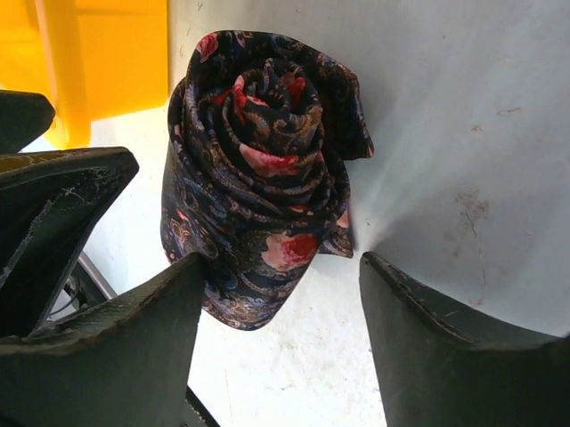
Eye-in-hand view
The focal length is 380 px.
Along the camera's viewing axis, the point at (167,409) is 10 cm out.
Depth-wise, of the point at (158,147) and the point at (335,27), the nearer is the point at (335,27).
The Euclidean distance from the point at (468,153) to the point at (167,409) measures 11 cm.
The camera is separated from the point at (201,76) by 12 cm.
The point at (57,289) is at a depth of 13 cm.
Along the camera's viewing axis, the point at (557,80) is 9 cm out.
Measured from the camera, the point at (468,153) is 11 cm away.
